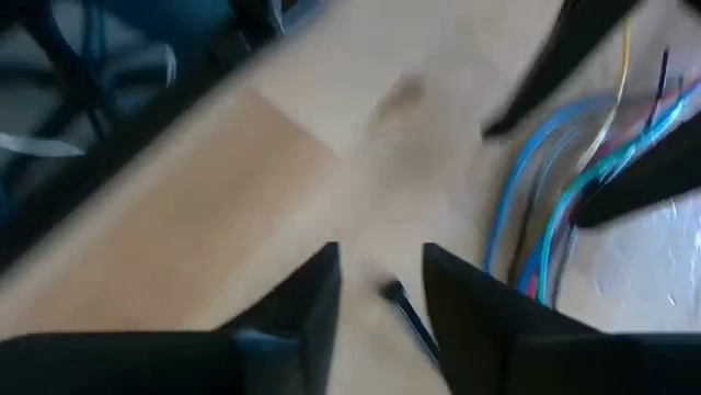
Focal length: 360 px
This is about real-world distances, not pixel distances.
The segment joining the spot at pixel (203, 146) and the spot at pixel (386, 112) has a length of 0.075 m.
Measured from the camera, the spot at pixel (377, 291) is 0.130 m away.
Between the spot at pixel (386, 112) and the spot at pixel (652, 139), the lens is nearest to the spot at pixel (386, 112).
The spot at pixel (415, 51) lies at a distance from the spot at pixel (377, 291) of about 0.112 m.
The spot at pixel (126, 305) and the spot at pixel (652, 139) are 0.245 m apart.
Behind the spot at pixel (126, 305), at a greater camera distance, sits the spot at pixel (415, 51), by 0.057 m.
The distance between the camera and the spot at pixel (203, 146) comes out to 0.131 m.
